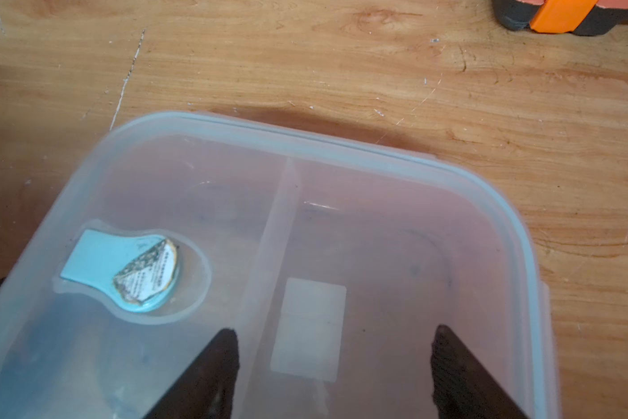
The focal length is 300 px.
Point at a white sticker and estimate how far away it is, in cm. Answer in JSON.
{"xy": [146, 275], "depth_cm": 16.9}
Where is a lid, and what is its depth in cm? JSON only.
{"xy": [322, 243], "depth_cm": 18.5}
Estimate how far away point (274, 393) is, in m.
0.15
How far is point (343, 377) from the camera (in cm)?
15.6
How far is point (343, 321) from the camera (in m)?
0.17
